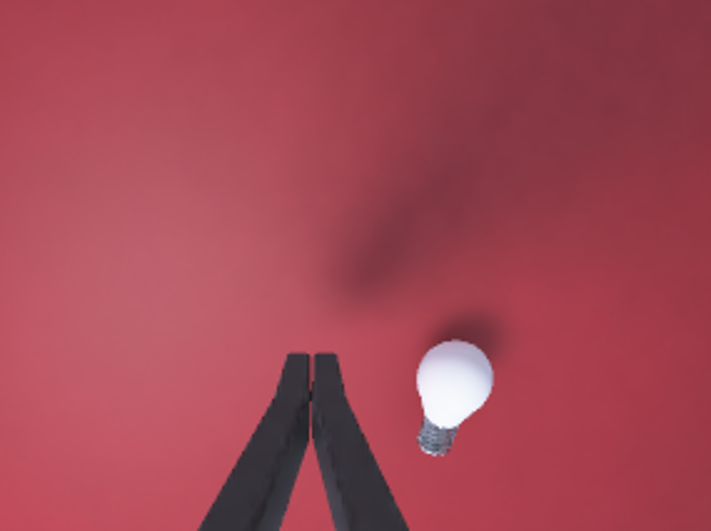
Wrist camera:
Which one is farther, camera-wise: the spot at (245, 417) or the bulb at (450, 392)?
A. the bulb at (450, 392)
B. the spot at (245, 417)
-> B
Depth to the spot at (480, 385), please.
A. 0.186 m
B. 0.271 m
-> A
What's the depth of the spot at (622, 474) in this frame?
A. 0.244 m
B. 0.121 m
-> A
What's the as-the-crow-flies distance from the bulb at (450, 392) to the spot at (480, 385), in m?
-> 0.011 m
